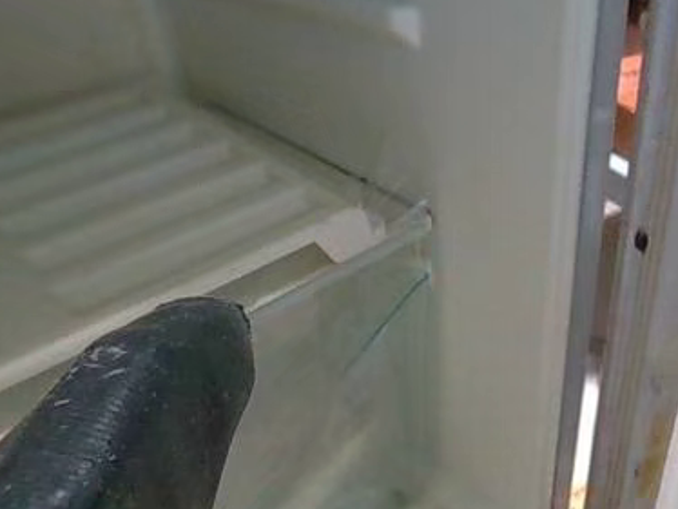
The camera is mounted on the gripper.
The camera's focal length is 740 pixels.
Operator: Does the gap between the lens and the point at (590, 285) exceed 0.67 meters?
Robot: no
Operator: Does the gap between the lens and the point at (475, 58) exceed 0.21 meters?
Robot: yes
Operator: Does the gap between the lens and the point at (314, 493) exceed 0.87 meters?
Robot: no
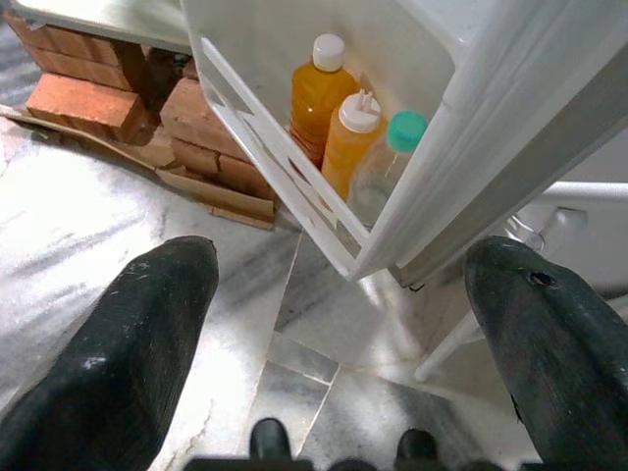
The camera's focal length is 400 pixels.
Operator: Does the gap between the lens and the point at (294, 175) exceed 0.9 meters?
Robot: no
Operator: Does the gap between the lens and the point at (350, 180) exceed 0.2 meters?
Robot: yes
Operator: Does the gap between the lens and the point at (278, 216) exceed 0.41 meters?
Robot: yes
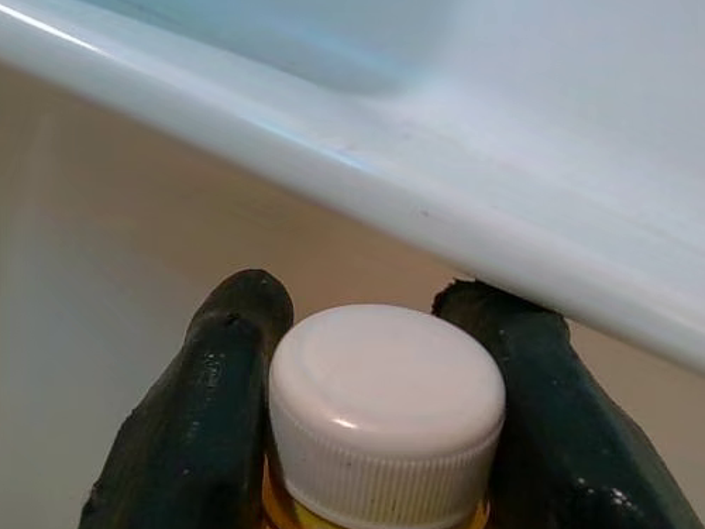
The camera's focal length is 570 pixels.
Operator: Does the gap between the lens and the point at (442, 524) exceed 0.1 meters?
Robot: no
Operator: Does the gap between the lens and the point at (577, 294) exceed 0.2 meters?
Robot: no
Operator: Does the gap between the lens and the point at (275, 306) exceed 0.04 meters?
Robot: yes
